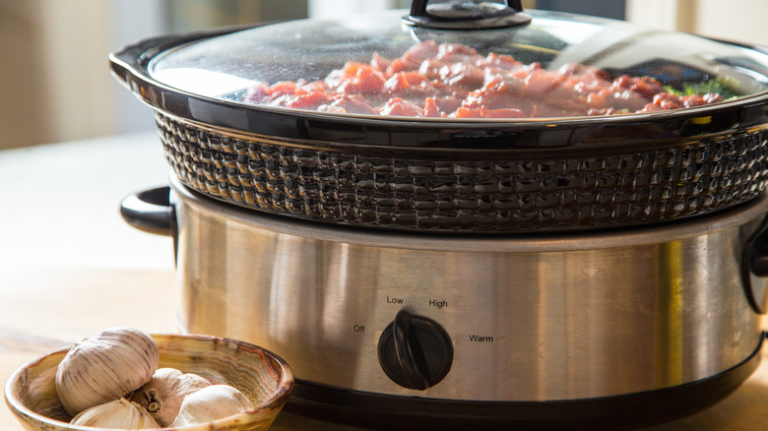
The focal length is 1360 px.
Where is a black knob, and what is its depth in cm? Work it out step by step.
Pixel: (415, 351)
Edges: (395, 317), (436, 384)
Size in pixels = √((436 − 395)² + (384 − 317)²) = 79 px
Physical size ≈ 4.2 cm
Distance = focal length × physical size / size in pixels = 1360 × 4.2 / 79 = 72.3 cm
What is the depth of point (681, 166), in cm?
71.3
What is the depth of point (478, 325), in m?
0.734
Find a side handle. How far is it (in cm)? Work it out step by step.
Pixel: (151, 212)
Edges: (122, 201), (175, 221)
Size in pixels = √((175 − 122)² + (221 − 201)²) = 57 px
Physical size ≈ 3.7 cm
Distance = focal length × physical size / size in pixels = 1360 × 3.7 / 57 = 88.3 cm
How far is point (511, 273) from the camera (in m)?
0.727
